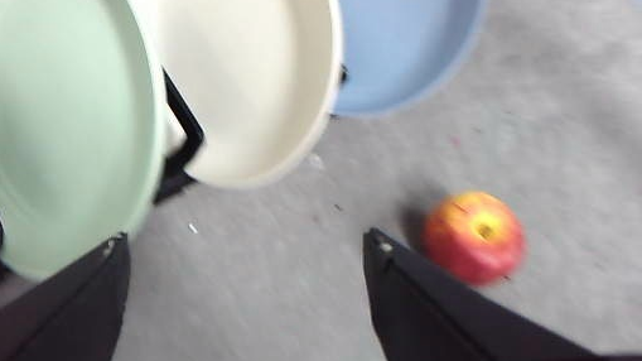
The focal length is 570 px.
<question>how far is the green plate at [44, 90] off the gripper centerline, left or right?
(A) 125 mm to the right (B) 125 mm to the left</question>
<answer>B</answer>
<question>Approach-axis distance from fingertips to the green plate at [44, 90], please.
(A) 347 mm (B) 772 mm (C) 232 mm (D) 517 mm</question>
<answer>C</answer>
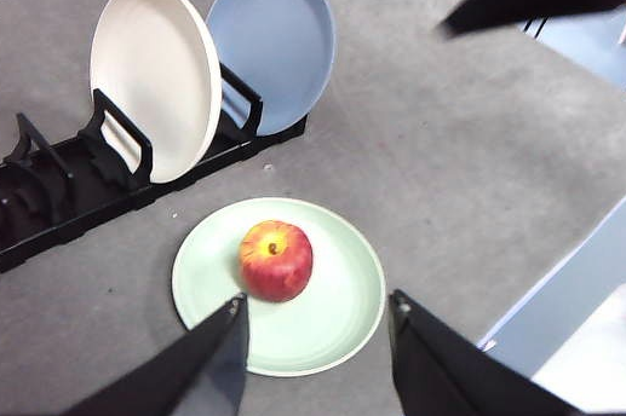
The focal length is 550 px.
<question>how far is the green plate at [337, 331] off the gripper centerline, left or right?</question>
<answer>15 mm to the right</answer>
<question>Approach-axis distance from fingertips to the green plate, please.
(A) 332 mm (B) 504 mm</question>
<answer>A</answer>
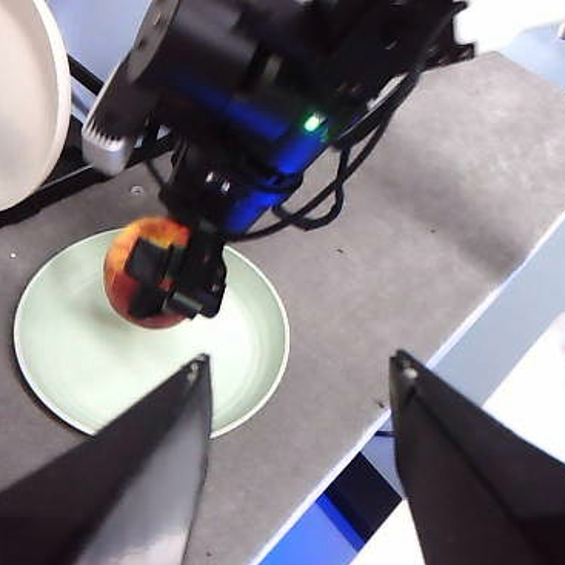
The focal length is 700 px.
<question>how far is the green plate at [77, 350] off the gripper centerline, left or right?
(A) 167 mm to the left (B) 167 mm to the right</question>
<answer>A</answer>
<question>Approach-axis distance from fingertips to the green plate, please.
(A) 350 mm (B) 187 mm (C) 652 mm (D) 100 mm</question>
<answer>A</answer>
